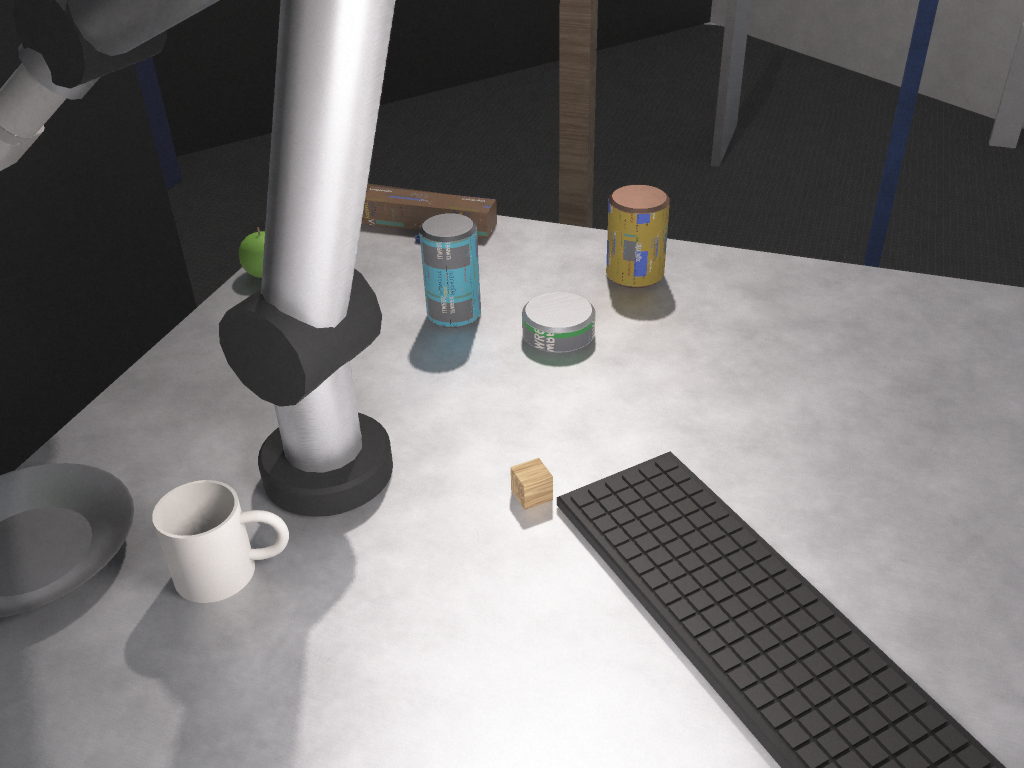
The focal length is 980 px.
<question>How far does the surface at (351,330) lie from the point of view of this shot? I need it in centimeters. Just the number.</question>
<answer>85.0</answer>
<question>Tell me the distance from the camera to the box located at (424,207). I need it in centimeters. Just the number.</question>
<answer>135.0</answer>
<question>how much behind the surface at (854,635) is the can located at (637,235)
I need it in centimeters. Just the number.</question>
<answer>41.4</answer>
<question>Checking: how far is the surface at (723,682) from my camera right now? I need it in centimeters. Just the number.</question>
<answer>74.4</answer>
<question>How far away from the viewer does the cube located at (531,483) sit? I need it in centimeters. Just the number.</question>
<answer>90.5</answer>
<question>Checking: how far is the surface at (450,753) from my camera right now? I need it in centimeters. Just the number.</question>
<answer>71.8</answer>
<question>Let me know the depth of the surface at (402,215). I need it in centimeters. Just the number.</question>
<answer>136.7</answer>
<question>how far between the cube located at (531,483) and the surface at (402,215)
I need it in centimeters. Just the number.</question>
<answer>59.1</answer>
